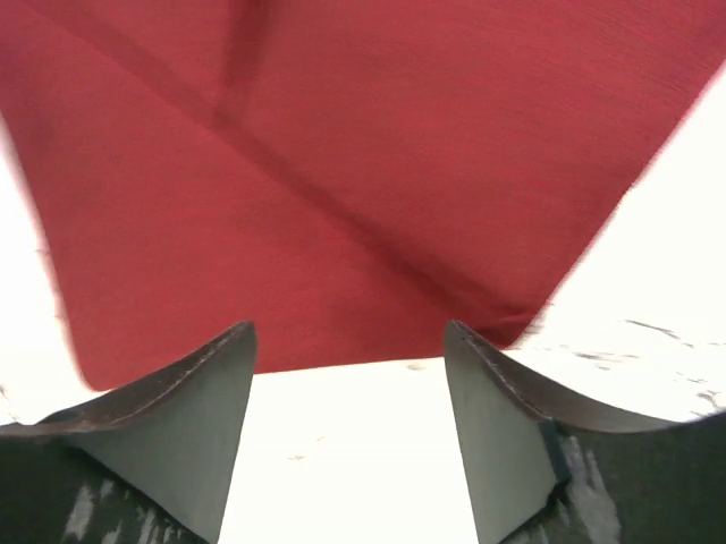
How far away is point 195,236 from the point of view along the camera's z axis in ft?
0.769

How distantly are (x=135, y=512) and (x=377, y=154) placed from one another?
165mm

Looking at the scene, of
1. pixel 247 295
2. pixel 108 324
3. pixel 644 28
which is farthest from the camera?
pixel 108 324

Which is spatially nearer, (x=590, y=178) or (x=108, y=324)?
(x=590, y=178)

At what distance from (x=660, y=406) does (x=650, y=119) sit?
0.127 metres

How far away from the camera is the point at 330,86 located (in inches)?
7.78

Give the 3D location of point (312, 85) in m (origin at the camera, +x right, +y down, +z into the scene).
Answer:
(-0.024, -0.085, 0.199)

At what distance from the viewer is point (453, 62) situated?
18.3 centimetres

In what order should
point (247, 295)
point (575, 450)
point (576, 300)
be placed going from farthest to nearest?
point (247, 295) > point (576, 300) > point (575, 450)

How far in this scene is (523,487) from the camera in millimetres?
75

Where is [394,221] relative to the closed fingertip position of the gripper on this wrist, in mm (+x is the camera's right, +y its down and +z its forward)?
(19, -44, 58)

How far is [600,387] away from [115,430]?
0.669 ft

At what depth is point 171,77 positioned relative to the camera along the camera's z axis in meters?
0.211

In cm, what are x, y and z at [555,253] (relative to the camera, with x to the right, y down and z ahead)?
(8.3, -0.9, 19.4)

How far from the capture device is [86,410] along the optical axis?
78mm

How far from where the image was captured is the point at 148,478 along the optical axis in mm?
77

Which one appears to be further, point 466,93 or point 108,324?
point 108,324

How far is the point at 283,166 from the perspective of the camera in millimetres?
213

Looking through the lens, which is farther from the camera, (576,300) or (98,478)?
(576,300)

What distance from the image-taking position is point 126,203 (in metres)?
0.238

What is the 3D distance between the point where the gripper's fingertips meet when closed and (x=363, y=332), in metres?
0.077

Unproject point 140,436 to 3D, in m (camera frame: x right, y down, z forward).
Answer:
(-0.038, 0.027, 0.075)

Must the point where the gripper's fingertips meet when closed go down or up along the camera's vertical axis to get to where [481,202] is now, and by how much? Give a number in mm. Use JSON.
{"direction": "up", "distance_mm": 51}

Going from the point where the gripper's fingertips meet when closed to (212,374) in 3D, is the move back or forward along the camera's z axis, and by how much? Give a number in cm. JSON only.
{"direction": "back", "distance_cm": 4.1}

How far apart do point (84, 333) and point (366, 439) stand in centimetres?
17.0

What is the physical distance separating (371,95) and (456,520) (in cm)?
22.4
